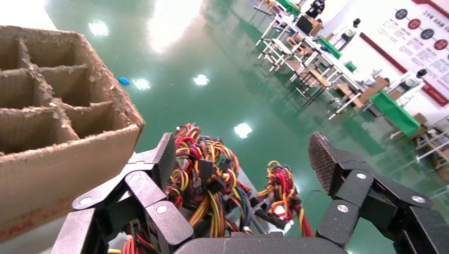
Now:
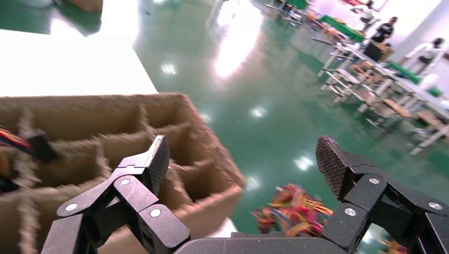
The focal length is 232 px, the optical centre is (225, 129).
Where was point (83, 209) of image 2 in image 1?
on the gripper
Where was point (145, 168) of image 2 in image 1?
on the gripper
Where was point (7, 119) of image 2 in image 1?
out of view
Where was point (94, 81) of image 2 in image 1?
out of view
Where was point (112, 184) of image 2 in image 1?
on the gripper
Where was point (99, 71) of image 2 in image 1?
out of view
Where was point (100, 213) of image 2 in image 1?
on the gripper
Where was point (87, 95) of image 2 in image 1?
out of view
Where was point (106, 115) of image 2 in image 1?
out of view
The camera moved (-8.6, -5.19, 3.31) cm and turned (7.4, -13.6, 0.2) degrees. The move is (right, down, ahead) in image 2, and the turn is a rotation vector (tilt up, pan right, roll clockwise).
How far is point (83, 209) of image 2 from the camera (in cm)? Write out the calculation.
In image 1: it moves with the camera, so can't triangulate
Estimated depth ≈ 8.4 cm
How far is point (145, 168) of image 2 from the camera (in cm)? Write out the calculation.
In image 1: it moves with the camera, so can't triangulate
Estimated depth ≈ 11.0 cm
